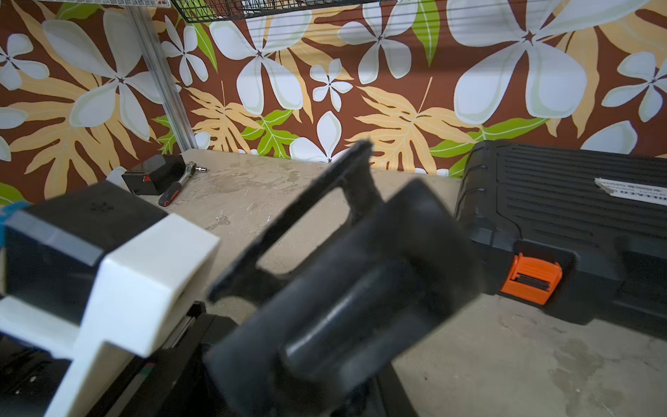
3D distance between the point at (234, 163) and the point at (471, 79)	541 millimeters.
measured depth of the point at (222, 321)	139 millimeters.
direct distance the point at (271, 153)–the point at (96, 20)	453 millimeters.
range to the point at (471, 79)	431 millimeters.
depth at the point at (485, 137)	470 millimeters.
camera depth of the point at (538, 215)	257 millimeters.
the point at (538, 215) to the point at (222, 321) straight line	308 millimeters.
